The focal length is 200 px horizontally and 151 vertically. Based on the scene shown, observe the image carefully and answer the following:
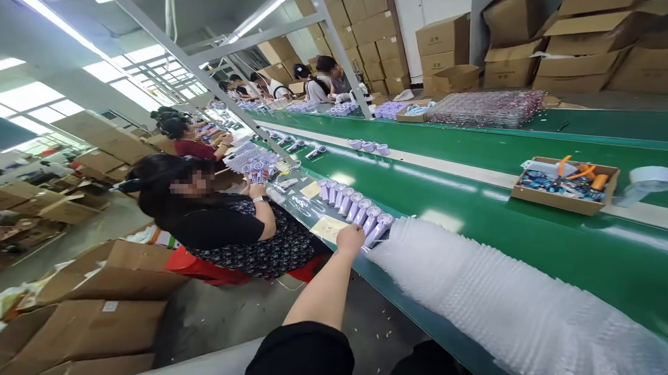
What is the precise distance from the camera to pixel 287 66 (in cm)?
325.3

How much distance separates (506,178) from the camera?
0.630m

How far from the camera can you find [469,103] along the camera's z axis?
973mm

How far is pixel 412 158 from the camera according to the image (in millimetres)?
942

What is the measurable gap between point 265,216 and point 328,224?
1.034 ft

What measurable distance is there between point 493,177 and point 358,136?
1.308 metres

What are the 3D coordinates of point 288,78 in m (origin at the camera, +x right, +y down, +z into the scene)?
(-0.756, -2.456, 3.378)

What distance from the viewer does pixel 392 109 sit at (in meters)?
1.338

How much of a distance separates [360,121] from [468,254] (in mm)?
1578

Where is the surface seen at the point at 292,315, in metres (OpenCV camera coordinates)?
(-0.062, 0.266, 0.337)

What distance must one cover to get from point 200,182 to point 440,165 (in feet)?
3.582

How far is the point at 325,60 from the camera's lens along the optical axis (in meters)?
1.778

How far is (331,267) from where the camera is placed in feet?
1.341

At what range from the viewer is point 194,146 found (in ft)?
6.829

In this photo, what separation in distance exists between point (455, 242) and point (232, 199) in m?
0.940

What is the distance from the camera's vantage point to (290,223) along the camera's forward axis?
109.7 cm

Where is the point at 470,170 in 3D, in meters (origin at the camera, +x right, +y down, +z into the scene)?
(0.551, -0.091, 0.737)

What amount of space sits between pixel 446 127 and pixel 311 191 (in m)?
0.881
